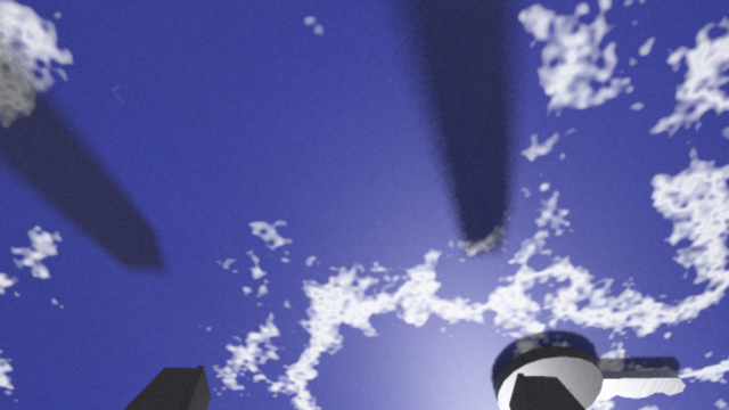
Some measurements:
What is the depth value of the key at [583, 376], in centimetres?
11.9 cm.
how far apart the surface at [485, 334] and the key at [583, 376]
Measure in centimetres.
2.9 cm.
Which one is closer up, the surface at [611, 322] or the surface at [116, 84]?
The surface at [116, 84].
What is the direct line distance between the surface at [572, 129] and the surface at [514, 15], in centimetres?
2.5 cm.
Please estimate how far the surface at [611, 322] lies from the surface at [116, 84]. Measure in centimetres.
12.0 cm.
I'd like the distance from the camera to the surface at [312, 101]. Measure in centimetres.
8.3 cm.
